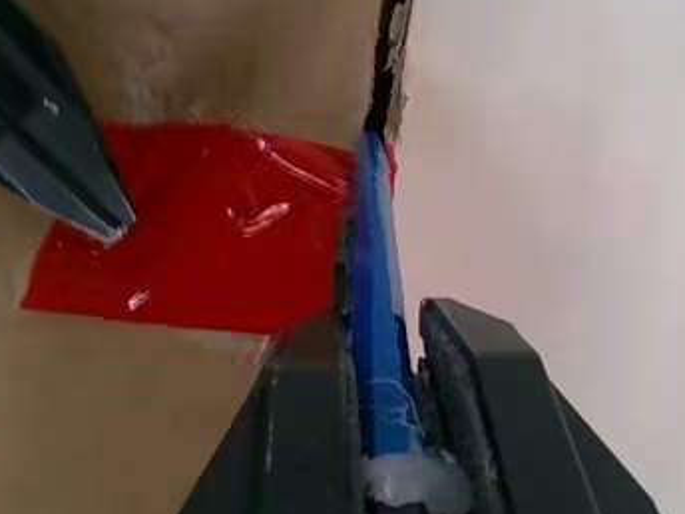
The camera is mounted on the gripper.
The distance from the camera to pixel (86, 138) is 142 mm.
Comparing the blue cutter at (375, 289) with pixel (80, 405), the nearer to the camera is the blue cutter at (375, 289).
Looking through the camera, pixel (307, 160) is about 141 mm away.
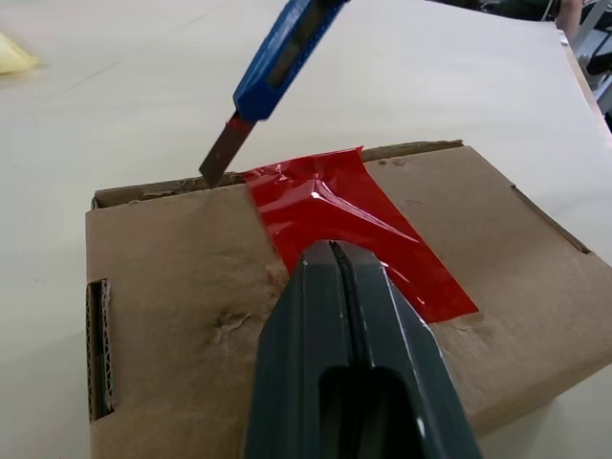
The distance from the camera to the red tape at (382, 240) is 124 mm.
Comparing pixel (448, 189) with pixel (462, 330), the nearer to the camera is pixel (462, 330).
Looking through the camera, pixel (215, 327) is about 98 mm away.
